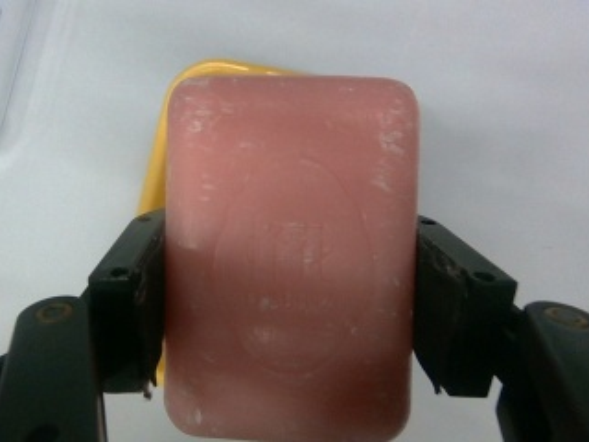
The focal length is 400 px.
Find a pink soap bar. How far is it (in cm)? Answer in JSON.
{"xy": [291, 190], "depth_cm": 7.0}
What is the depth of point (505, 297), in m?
0.065
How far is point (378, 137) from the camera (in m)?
0.069
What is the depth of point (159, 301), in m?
0.076
